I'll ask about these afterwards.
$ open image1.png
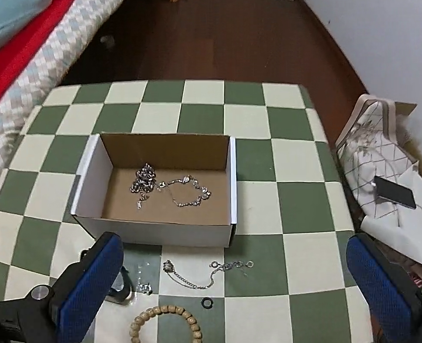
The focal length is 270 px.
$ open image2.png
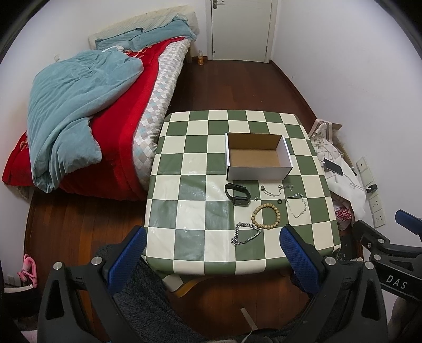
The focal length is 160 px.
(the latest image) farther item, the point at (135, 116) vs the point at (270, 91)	The point at (270, 91)
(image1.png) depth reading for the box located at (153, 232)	28.2 cm
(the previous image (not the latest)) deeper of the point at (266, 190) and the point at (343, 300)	The point at (266, 190)
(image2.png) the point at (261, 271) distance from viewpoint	33.9 cm
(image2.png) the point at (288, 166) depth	41.0 cm
